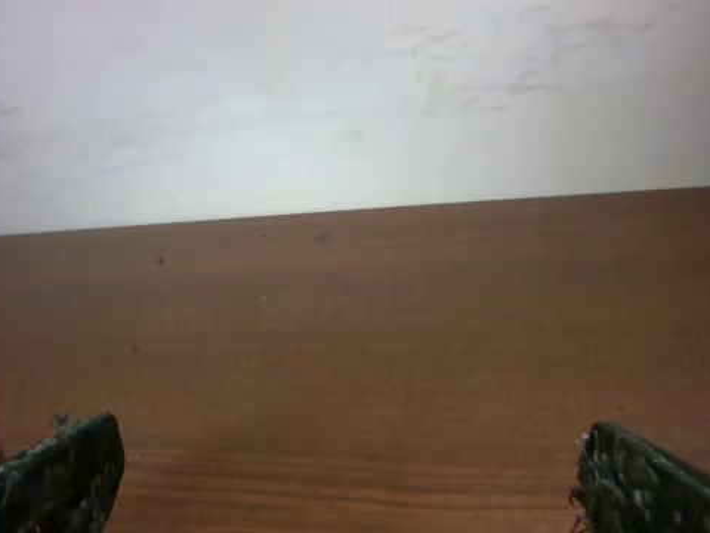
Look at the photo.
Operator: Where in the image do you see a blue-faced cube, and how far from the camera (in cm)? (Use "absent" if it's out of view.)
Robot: absent
Operator: Taking 40cm as the threshold, is the white wall at column 333, row 104 beyond it from the camera? (yes/no)
(Use "absent" if it's out of view.)
Robot: yes
Operator: Could you check which is nearer to the camera, the spot at pixel column 698, row 465 or the spot at pixel column 664, row 240?
Robot: spot at pixel column 698, row 465
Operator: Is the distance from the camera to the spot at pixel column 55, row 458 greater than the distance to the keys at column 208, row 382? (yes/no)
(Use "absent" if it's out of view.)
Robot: absent
